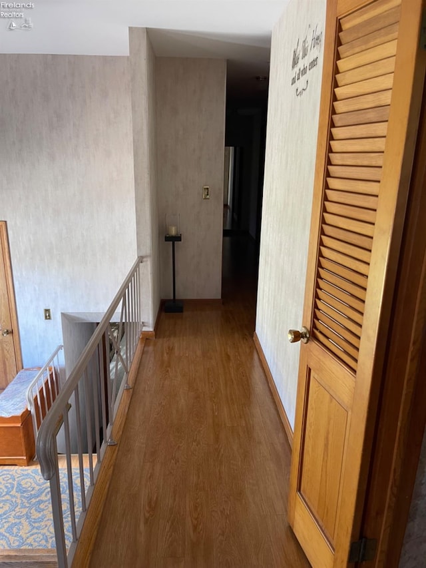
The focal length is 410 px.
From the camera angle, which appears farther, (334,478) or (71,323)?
(71,323)

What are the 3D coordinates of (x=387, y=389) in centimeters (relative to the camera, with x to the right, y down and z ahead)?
(50, 30, 118)

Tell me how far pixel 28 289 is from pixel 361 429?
174 inches

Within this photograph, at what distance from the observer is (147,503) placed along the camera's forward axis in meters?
1.95

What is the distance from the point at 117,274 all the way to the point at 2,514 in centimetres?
253

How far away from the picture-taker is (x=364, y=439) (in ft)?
4.01

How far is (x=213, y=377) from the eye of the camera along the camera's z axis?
3.13 metres

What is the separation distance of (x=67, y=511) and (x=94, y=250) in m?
2.76

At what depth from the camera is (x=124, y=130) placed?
4.40 m

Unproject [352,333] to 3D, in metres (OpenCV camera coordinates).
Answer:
(0.44, 0.16, 1.30)

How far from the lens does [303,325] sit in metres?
1.64

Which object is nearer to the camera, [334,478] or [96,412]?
[334,478]

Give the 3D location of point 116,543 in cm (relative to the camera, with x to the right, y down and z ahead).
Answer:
(-41, 111, 175)

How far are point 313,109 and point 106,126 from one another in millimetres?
2966

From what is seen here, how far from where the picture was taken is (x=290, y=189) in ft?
8.16

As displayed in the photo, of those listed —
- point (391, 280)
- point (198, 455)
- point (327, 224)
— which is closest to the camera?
point (391, 280)

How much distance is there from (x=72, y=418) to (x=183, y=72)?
429cm

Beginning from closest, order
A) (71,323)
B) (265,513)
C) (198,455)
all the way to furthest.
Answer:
(265,513) < (198,455) < (71,323)

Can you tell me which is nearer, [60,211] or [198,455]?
[198,455]

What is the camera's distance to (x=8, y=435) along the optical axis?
13.7 ft

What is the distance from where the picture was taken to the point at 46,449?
3.92 feet

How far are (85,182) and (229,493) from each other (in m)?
3.60

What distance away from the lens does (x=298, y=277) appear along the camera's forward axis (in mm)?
2287
